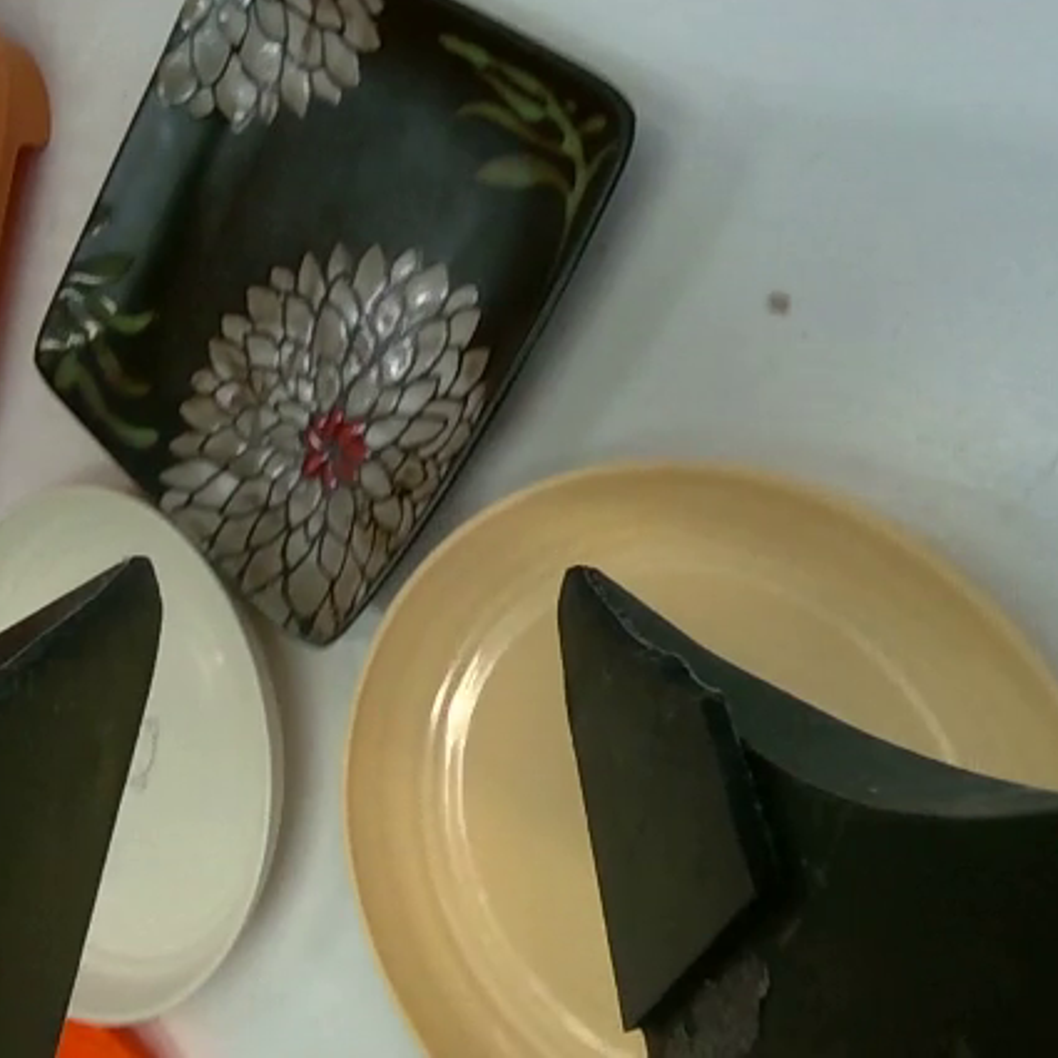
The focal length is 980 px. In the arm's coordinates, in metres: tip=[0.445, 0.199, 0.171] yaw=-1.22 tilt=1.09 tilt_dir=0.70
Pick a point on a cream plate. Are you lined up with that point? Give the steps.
Cream plate: pixel (195, 827)
Where the gripper would land if lowered vertically: (667, 582)
Error right in the picture ≈ -0.180 m
Error up in the picture ≈ -0.094 m
Picture right, in the arm's axes = (cos(yaw), sin(yaw)) = (cos(-1.22), sin(-1.22)) = (0.344, -0.939)
Picture up, in the arm's axes = (-sin(yaw), cos(yaw)) = (0.939, 0.344)
Move = error right * picture right + error up * picture up = -0.180 * (0.344, -0.939) + (-0.094) * (0.939, 0.344) = (-0.150, 0.137) m
New position = tip + move = (0.445, 0.199) + (-0.150, 0.137) = (0.295, 0.336) m
Distance to move = sqrt((-0.150)^2 + 0.137^2) = 0.203 m
Lined up (within 0.02 m)? 0.203 >= 0.02, so no
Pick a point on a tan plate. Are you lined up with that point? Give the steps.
Tan plate: pixel (787, 578)
Where the gripper would land if lowered vertically: (667, 582)
Error right in the picture ≈ 0.035 m
Error up in the picture ≈ 0.001 m
Picture right, in the arm's axes = (cos(yaw), sin(yaw)) = (cos(-1.22), sin(-1.22)) = (0.344, -0.939)
Picture up, in the arm's axes = (-sin(yaw), cos(yaw)) = (0.939, 0.344)
Move = error right * picture right + error up * picture up = 0.035 * (0.344, -0.939) + 0.001 * (0.939, 0.344) = (0.013, -0.033) m
New position = tip + move = (0.445, 0.199) + (0.013, -0.033) = (0.458, 0.166) m
Distance to move = sqrt(0.013^2 + (-0.033)^2) = 0.035 m
Lined up (within 0.02 m)? 0.035 >= 0.02, so no
